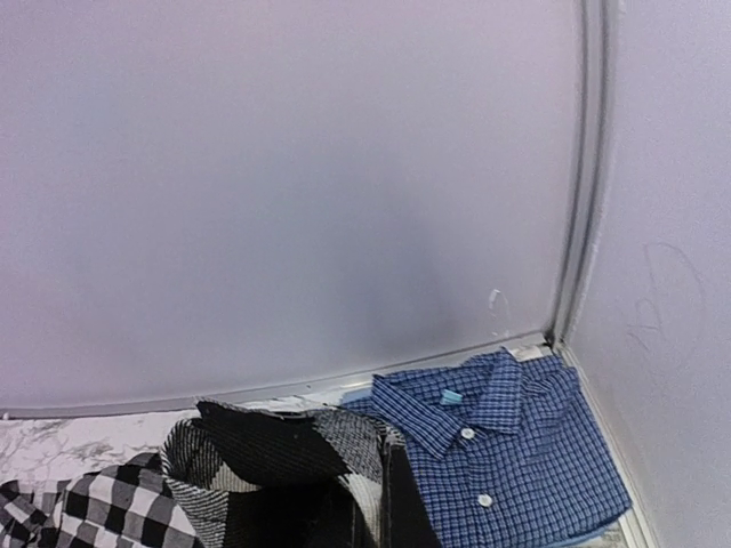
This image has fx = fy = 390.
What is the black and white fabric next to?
It is next to a folded blue checked shirt.
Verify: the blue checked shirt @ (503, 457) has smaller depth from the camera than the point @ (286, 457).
nope
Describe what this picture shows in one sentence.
A folded blue checked shirt and some black and white patterned fabric lie on a light surface against plain pale walls.
